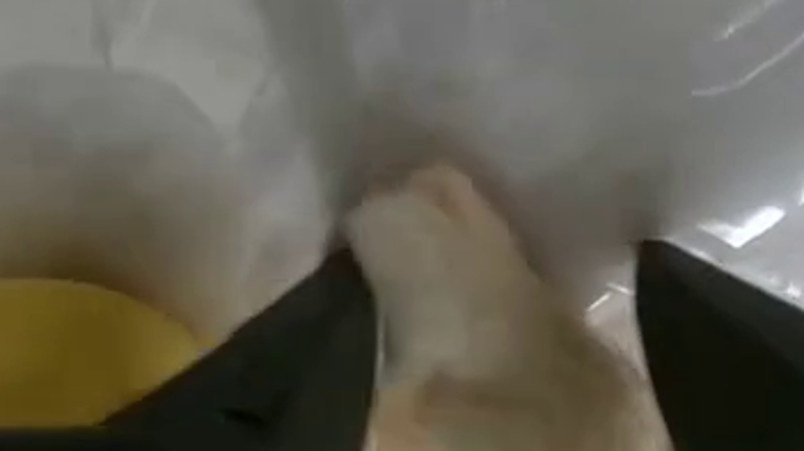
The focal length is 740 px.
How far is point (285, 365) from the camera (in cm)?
6.9
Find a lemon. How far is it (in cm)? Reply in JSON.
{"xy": [12, 353], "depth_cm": 8.3}
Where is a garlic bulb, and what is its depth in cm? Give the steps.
Location: (470, 337)
Endpoints: (381, 377), (618, 351)
Span in pixels = √((618 - 381)² + (377 - 351)²) = 238 px
True span ≈ 3.1 cm
Distance = focal length · true span / span in pixels = 740 · 3.1 / 238 = 9.6 cm
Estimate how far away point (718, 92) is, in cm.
8.3
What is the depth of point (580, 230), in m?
0.096
